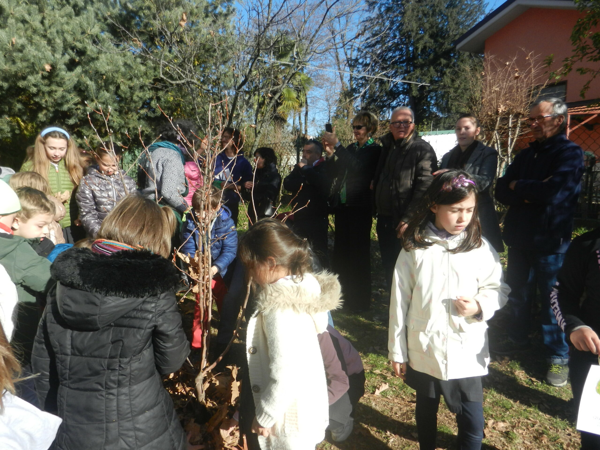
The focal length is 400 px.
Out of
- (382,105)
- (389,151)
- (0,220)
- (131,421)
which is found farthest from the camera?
(382,105)

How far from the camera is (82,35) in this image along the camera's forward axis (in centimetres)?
712

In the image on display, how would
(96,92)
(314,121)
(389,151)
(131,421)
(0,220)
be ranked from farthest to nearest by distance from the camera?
(314,121) > (96,92) > (389,151) > (0,220) > (131,421)

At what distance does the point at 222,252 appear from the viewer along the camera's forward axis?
3385mm

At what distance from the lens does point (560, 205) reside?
3051mm

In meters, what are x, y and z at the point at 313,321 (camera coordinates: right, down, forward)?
(0.06, 0.42, 1.74)

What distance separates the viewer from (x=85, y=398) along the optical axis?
174cm

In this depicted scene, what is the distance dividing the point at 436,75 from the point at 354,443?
25.0 meters

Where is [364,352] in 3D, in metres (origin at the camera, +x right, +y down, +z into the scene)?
(0.58, 1.16, 3.65)

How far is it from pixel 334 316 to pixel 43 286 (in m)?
2.87

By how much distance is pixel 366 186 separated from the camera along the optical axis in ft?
13.5

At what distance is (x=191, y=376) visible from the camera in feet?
8.68

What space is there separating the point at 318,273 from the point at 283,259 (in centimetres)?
44

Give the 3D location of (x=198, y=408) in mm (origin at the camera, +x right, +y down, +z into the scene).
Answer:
(-632, 1149, 2514)

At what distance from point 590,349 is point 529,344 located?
223 cm

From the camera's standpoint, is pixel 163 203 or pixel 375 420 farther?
pixel 163 203

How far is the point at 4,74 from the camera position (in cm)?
645

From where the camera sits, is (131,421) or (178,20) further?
(178,20)

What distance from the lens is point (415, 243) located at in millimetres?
2066

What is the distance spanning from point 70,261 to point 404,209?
267 centimetres

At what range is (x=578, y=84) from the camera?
1047 cm

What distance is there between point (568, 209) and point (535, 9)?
12.7m

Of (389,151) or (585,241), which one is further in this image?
(389,151)
